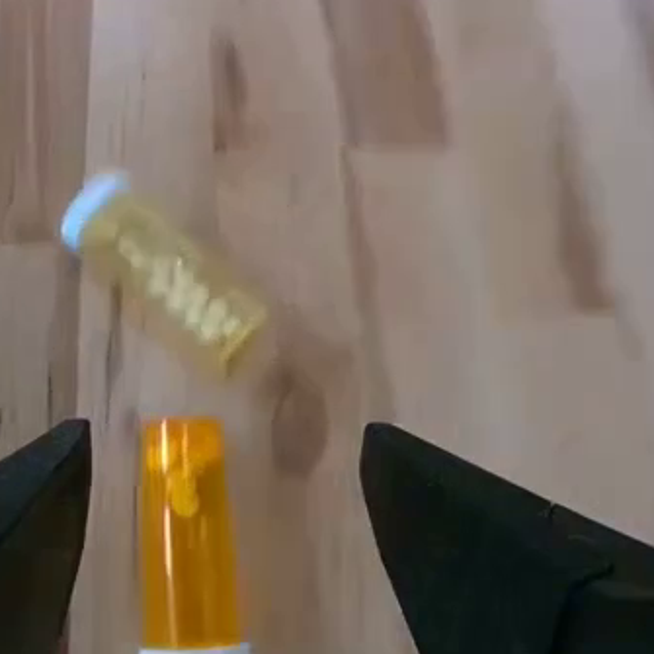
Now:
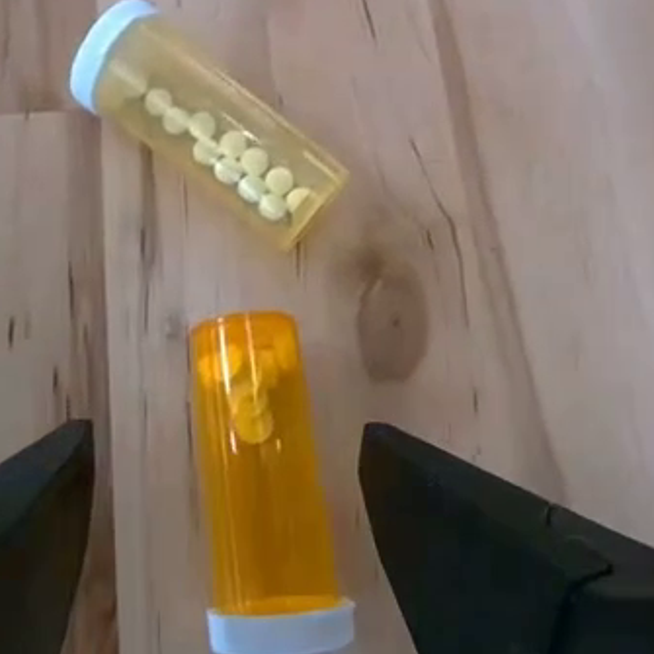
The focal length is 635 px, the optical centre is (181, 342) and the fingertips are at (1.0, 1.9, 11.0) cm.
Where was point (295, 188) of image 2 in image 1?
[229, 318]
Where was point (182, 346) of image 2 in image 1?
[133, 440]
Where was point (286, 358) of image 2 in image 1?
[212, 452]
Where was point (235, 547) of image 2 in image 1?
[165, 597]
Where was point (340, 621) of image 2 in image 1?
out of view
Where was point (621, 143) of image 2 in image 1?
[480, 299]
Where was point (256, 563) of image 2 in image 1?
[183, 609]
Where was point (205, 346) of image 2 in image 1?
[151, 439]
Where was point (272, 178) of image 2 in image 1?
[211, 309]
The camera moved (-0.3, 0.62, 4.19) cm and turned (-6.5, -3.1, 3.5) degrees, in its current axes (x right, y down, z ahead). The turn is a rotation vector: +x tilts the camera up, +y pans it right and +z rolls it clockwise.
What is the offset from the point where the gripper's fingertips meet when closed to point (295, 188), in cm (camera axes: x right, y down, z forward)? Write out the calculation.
In image 1: (229, 318)
Lens distortion: small
Corrected for the turn = (229, 318) rotated by (6.5, 3.1, -3.5) degrees = (261, 241)
Shift in y = 241 - 188 = 53 px
Pixels from centre = 241 - 342 = -101 px
Depth = (focal length * move down - pixels from centre * move ahead) / shift = (635 * 0.62 - (-101) * 4.19) / 53 = (393.7 - (-423.19)) / 53 = 816.89 / 53 = 15.4 cm
Right of the camera = (x - centre x) * depth / focal length = (295 - 181) * 15.4 / 635 = 2.8 cm
Down from the camera = (y - centre y) * depth / focal length = (188 - 342) * 15.4 / 635 = -3.7 cm
Offset = (right, down, depth) - fingertips = (2.8, -3.7, 15.4) - (1.0, 1.9, 11.0) = (1.8, -5.6, 4.4) cm
Is that point where the fingertips would close? no
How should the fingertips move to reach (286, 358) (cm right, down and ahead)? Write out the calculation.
In image 1: (212, 452)
Lens distortion: small
Corrected for the turn = (212, 452) rotated by (6.5, 3.1, -3.5) degrees = (250, 376)
Shift in x = 250 - 286 = -36 px
Pixels from centre = 250 - 181 = 69 px
Depth = (focal length * move right - pixels from centre * move ahead) / shift = (635 * (-0.3) - 69 * 4.19) / (-36) = (-190.5 - 289.11) / (-36) = -479.61 / (-36) = 13.3 cm
Right of the camera = (x - centre x) * depth / focal length = (286 - 181) * 13.3 / 635 = 2.2 cm
Down from the camera = (y - centre y) * depth / focal length = (358 - 342) * 13.3 / 635 = 0.3 cm
Offset = (right, down, depth) - fingertips = (2.2, 0.3, 13.3) - (1.0, 1.9, 11.0) = (1.2, -1.6, 2.3) cm
Is that point where the fingertips would close? no
